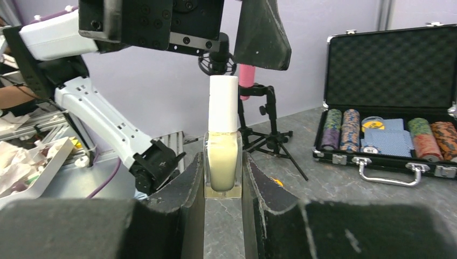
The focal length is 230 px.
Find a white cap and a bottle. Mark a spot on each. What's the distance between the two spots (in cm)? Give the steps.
White cap: pixel (222, 114), depth ≈ 12.3 cm
Bottle: pixel (222, 148), depth ≈ 11.8 cm
Difference across the image ≈ 1.8 cm
Depth difference = 12.3 - 11.8 = 0.5 cm
Total distance = sqrt(difference across the image^2 + depth difference^2) = sqrt(1.8^2 + 0.5^2) = 1.9 cm
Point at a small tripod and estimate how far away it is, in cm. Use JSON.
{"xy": [275, 138], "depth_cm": 55.2}
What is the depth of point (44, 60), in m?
0.398
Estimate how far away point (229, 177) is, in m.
0.120
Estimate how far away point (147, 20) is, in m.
0.171
